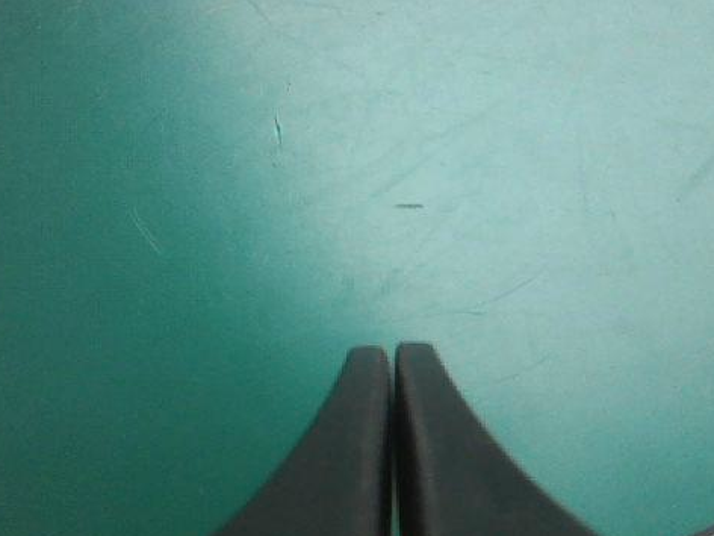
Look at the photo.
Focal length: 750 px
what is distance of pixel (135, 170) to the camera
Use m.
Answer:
I'd estimate 0.246 m.
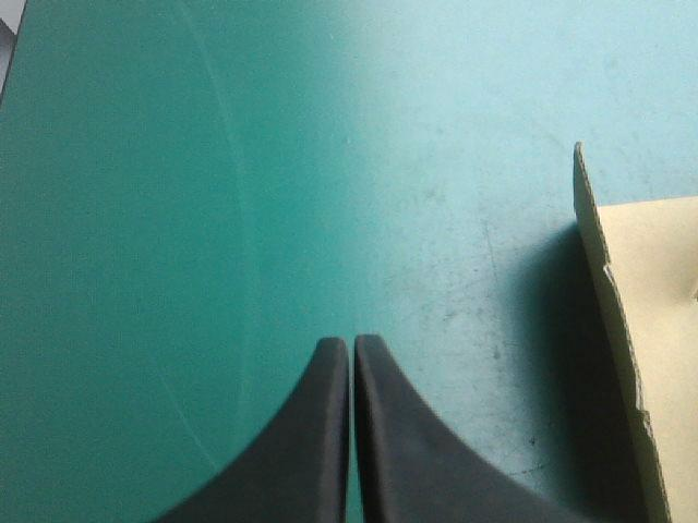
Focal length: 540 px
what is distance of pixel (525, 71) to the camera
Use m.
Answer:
I'd estimate 0.366 m.
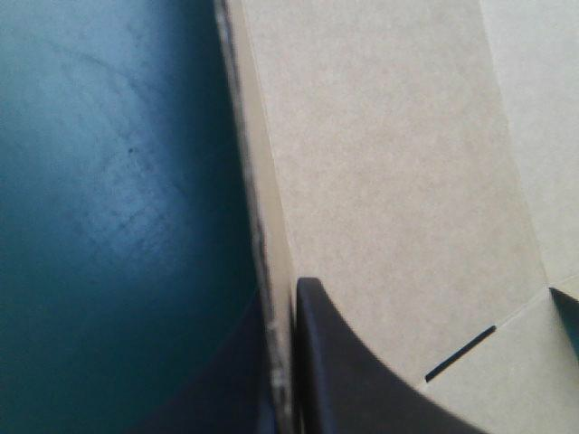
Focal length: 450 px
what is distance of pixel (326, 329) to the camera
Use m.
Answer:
I'd estimate 0.089 m.
